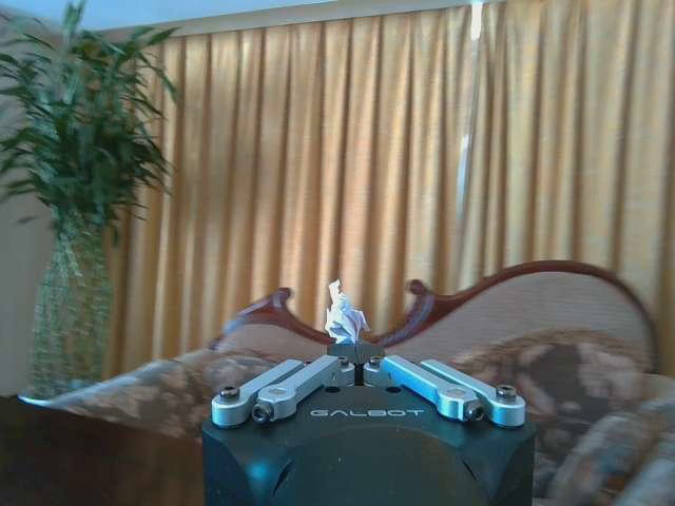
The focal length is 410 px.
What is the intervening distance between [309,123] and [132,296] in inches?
61.10

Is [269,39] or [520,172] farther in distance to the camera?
[269,39]

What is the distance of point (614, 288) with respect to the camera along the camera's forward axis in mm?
1399

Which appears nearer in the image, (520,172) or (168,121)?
(520,172)

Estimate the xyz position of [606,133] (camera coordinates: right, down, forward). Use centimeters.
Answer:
(127.9, -57.4, 190.6)

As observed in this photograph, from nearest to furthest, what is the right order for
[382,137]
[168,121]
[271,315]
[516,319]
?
[516,319] → [271,315] → [382,137] → [168,121]

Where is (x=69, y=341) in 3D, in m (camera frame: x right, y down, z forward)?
(-1.256, 0.405, 1.949)

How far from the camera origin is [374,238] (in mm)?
2191

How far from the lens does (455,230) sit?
206.1 cm

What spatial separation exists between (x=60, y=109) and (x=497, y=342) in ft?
6.54

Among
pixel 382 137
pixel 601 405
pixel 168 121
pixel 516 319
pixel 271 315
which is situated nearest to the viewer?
pixel 601 405

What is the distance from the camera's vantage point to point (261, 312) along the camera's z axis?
179.9 cm

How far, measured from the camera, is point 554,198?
6.468 feet

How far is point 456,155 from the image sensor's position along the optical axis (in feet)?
6.77

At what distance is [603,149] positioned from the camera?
75.22 inches

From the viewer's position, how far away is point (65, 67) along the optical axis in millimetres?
1853

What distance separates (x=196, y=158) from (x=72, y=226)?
852 mm

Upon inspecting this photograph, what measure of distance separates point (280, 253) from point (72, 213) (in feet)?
3.41

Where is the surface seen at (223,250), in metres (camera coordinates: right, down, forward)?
(-0.655, -0.035, 2.466)

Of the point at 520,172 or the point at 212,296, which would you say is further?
the point at 212,296

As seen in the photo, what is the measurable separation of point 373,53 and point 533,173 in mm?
1040

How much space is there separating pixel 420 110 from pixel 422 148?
0.655 ft

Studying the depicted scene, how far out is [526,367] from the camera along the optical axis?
1231mm
